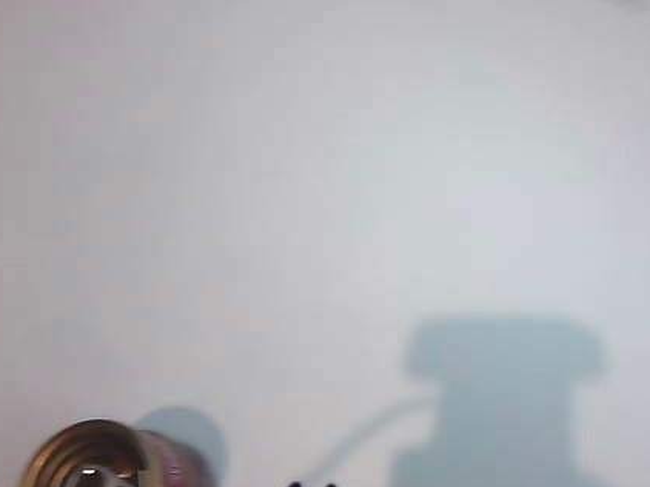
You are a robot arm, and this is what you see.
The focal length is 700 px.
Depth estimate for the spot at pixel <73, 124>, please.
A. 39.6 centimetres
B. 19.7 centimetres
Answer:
A
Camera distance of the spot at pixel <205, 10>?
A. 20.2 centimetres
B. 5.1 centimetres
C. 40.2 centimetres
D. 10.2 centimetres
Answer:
C
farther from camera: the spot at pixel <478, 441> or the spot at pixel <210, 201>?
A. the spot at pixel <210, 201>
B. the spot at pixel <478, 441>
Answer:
A
